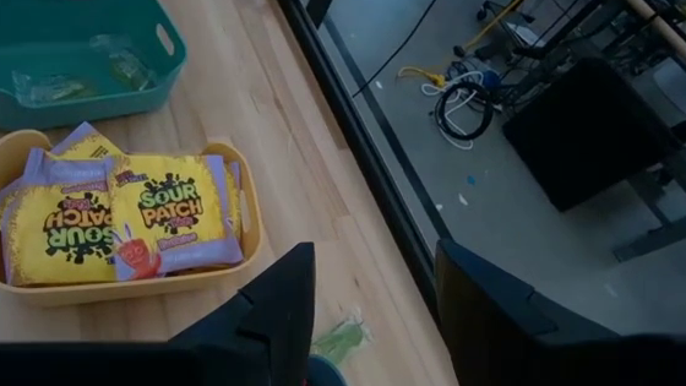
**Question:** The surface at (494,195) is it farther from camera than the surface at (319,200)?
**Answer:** yep

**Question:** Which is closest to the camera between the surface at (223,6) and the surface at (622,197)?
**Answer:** surface at (223,6)

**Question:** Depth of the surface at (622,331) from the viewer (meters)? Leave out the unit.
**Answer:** 1.91

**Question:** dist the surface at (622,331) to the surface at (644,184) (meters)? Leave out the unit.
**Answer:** 0.92

